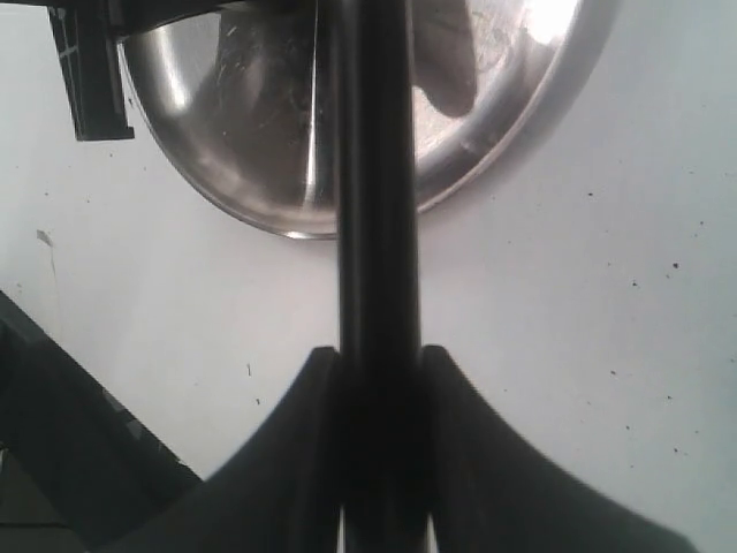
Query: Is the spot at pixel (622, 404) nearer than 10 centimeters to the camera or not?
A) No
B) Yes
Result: A)
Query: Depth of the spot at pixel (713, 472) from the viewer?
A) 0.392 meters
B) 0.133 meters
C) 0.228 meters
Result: C)
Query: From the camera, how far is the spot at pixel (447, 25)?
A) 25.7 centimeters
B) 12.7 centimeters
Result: A)
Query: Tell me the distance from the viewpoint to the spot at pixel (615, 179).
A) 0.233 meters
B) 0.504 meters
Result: A)
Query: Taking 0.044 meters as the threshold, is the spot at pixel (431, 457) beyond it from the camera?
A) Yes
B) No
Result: A)
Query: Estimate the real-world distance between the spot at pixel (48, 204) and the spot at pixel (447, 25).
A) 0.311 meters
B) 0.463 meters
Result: A)
